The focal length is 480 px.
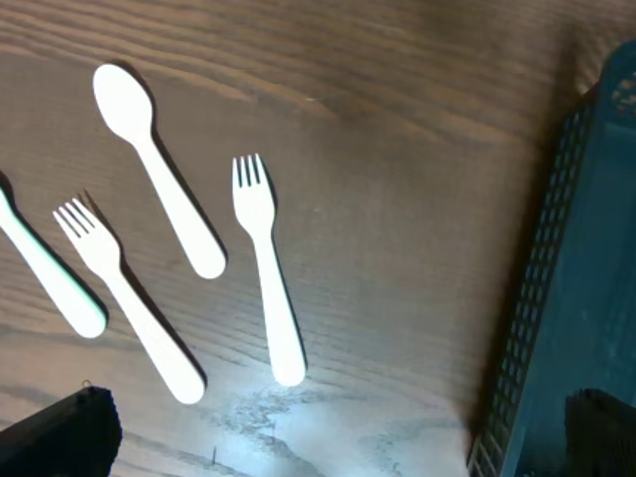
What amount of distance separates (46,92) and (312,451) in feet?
1.026

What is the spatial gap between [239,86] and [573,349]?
0.294 meters

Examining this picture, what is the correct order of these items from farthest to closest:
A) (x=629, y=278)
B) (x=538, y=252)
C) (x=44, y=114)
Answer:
(x=44, y=114) > (x=629, y=278) > (x=538, y=252)

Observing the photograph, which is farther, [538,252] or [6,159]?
[6,159]

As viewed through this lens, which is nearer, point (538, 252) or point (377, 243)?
point (538, 252)

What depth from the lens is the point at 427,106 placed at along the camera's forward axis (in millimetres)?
329

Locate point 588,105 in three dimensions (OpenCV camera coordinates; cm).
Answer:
(15.0, -7.4, 26.0)

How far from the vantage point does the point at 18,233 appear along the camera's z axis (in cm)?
33.7

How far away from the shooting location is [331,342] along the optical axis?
0.330 meters

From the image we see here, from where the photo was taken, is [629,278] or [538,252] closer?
[538,252]

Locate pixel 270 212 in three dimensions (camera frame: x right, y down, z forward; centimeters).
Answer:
(-3.2, -1.7, 32.7)

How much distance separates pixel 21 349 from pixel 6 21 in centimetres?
23.1

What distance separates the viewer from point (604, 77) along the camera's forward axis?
9.57 inches

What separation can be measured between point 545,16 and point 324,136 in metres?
0.174

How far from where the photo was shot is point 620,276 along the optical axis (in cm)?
31.9

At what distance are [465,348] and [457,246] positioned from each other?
7.0 cm

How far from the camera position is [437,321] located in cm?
32.6

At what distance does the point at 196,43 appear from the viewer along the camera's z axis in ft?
1.105

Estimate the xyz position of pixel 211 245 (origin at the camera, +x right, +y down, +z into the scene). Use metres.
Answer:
(-0.073, 0.005, 0.330)

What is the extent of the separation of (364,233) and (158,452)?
211mm

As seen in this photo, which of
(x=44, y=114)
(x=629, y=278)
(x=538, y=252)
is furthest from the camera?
(x=44, y=114)

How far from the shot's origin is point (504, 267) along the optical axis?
1.065ft

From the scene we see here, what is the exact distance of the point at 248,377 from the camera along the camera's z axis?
33.2 cm
